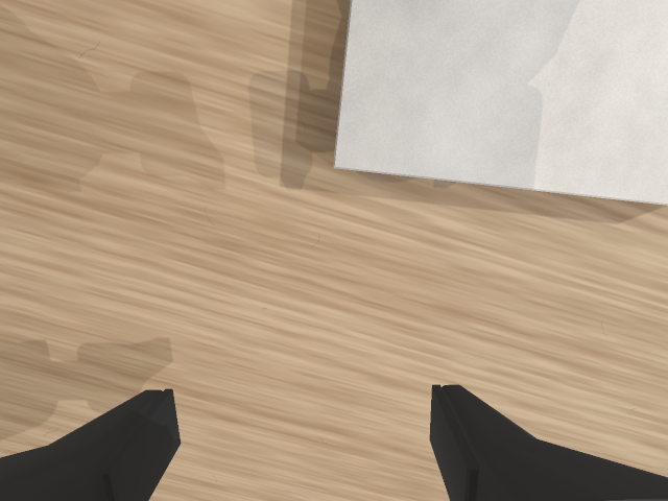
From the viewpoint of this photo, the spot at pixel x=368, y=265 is 21 centimetres away.
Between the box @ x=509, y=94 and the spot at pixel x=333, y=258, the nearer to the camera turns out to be the box @ x=509, y=94.
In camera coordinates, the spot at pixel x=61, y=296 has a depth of 22 centimetres.
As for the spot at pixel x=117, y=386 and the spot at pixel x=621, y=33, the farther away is the spot at pixel x=117, y=386.
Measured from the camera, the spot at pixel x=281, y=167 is 19 centimetres away.
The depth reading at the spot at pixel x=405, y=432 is 23 centimetres.
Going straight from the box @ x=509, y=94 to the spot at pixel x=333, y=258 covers 12 centimetres.
